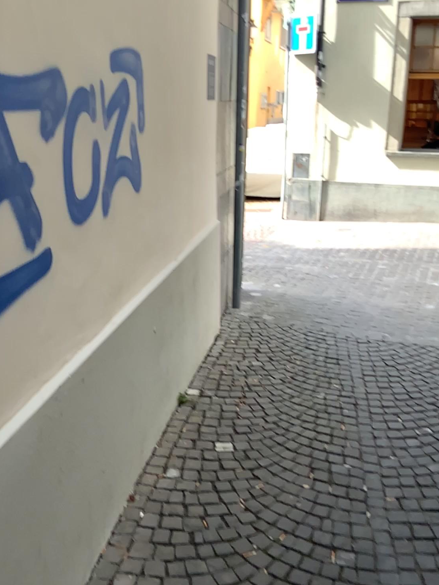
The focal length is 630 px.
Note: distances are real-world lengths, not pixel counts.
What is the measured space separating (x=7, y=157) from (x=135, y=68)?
1249 millimetres

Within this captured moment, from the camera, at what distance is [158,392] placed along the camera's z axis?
3336mm

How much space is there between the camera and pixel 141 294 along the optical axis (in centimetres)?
283

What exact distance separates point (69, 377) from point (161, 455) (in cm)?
102

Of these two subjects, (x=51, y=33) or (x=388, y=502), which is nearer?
(x=51, y=33)

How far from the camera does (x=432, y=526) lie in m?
2.51

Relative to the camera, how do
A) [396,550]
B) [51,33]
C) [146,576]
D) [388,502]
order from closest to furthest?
[51,33] → [146,576] → [396,550] → [388,502]

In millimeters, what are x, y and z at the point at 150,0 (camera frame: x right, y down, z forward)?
(-324, -1362, 2910)

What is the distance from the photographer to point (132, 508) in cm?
251

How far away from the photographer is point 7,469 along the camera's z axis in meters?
1.63

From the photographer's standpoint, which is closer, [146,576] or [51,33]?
[51,33]

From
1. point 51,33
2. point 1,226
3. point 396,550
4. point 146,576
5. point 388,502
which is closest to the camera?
point 1,226

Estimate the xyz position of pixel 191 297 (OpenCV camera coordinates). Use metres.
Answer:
(-0.18, 0.03, 4.11)

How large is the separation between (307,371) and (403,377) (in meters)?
0.59

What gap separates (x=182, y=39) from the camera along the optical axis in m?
3.69

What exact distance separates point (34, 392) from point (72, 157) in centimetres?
78

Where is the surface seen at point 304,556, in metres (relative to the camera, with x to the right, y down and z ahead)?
(0.31, 0.96, 2.32)

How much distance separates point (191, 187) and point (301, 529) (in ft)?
8.08

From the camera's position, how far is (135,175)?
281cm

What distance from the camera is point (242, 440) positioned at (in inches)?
122

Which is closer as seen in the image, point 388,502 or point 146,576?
point 146,576

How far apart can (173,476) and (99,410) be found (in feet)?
1.77

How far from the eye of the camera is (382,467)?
9.58 feet
